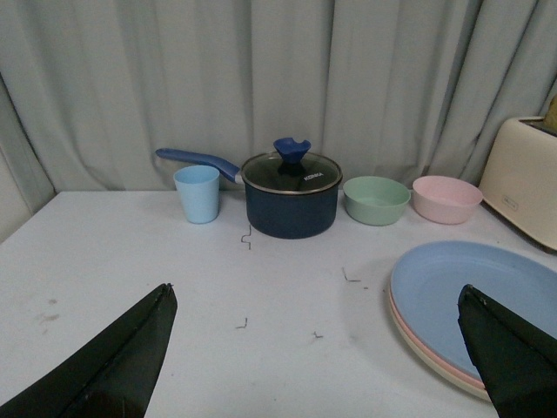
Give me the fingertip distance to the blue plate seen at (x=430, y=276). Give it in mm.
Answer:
429
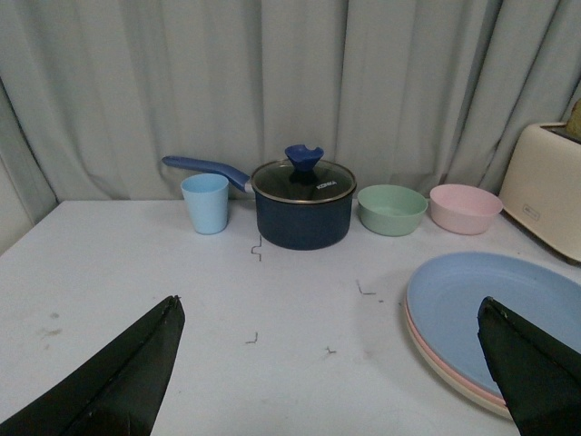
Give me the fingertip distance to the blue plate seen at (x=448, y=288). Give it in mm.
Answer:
431
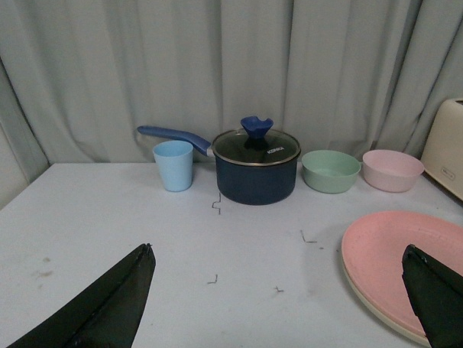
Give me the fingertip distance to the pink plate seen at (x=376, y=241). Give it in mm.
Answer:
424
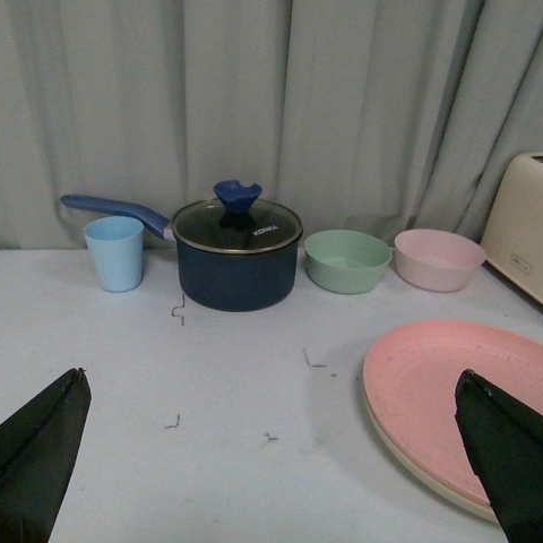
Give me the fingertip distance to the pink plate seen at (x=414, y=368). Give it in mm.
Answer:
419
